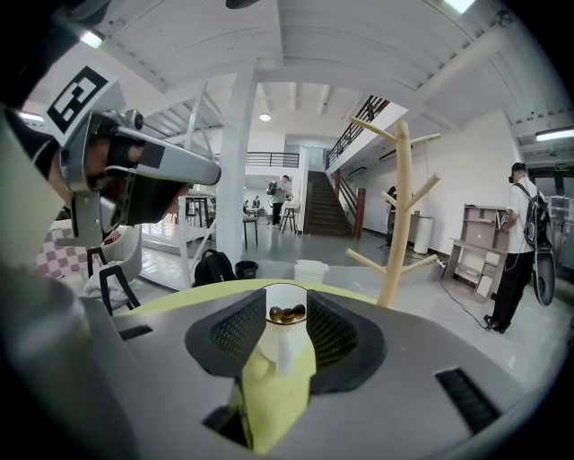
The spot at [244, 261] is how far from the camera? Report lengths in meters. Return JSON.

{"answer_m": 1.611}

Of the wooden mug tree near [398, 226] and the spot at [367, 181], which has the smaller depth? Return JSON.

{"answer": "wooden mug tree near [398, 226]"}

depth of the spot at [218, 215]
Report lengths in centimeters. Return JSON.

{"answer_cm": 132.8}

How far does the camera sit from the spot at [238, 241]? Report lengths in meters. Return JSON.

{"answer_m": 1.555}

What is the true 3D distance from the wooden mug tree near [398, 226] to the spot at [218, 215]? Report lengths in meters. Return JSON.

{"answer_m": 1.471}

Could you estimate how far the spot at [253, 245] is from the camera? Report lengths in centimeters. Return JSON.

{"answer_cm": 220.2}

